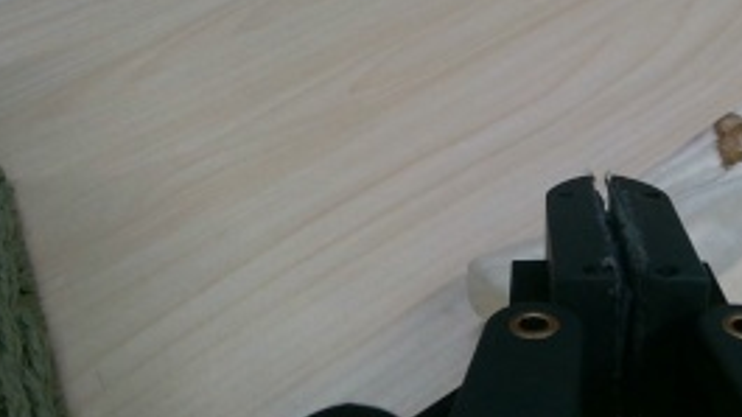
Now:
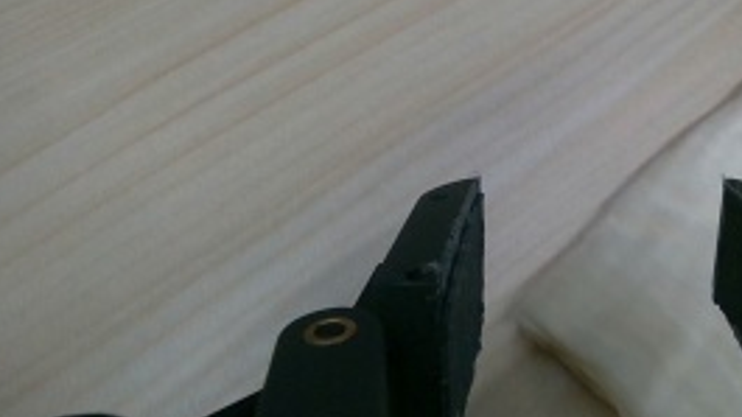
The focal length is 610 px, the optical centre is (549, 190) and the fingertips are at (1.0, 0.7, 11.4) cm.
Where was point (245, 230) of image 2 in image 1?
[362, 332]
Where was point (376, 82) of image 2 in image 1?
[453, 230]
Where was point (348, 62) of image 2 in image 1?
[434, 215]
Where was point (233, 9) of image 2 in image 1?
[358, 175]
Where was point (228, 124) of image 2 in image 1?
[352, 257]
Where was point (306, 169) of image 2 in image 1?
[404, 291]
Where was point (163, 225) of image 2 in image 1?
[309, 326]
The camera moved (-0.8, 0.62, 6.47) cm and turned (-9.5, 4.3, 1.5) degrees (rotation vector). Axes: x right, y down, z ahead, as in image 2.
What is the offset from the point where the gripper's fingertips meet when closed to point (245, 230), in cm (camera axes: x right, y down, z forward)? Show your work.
Same point in image 1: (362, 332)
Lens distortion: small
Corrected for the turn = (362, 332) rotated by (9.5, -4.3, -1.5) degrees = (319, 236)
Disparity in x = 319 - 245 = 74 px
Pixels from centre = 319 - 549 = -230 px
Depth = (focal length * move right - pixels from centre * move ahead) / disparity = (610 * (-0.8) - (-230) * 6.47) / 74 = (-488 - (-1488.1)) / 74 = 1000.1 / 74 = 13.5 cm
Right of the camera = (x - centre x) * depth / focal length = (245 - 549) * 13.5 / 610 = -6.7 cm
Down from the camera = (y - centre y) * depth / focal length = (230 - 190) * 13.5 / 610 = 0.9 cm
Offset = (right, down, depth) - fingertips = (-6.7, 0.9, 13.5) - (1.0, 0.7, 11.4) = (-7.7, 0.2, 2.1) cm
Between the fingers? no
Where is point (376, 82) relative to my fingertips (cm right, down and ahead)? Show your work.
Same point in image 1: (453, 230)
Lens distortion: small
Corrected for the turn = (453, 230) rotated by (9.5, -4.3, -1.5) degrees = (405, 132)
Disparity in y = 132 - 82 = 50 px
Pixels from centre = 132 - 190 = -58 px
Depth = (focal length * move down - pixels from centre * move ahead) / disparity = (610 * 0.62 - (-58) * 6.47) / 50 = (378.2 - (-375.26)) / 50 = 753.46 / 50 = 15.1 cm
Right of the camera = (x - centre x) * depth / focal length = (376 - 549) * 15.1 / 610 = -4.3 cm
Down from the camera = (y - centre y) * depth / focal length = (82 - 190) * 15.1 / 610 = -2.7 cm
Offset = (right, down, depth) - fingertips = (-4.3, -2.7, 15.1) - (1.0, 0.7, 11.4) = (-5.3, -3.4, 3.7) cm
Between the fingers? no
